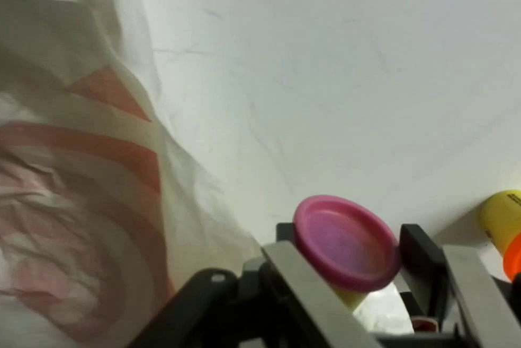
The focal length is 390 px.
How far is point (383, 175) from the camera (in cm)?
27.3
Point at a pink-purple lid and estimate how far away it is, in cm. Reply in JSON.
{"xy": [346, 240], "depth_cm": 16.4}
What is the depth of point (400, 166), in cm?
26.9
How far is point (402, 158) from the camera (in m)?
0.267
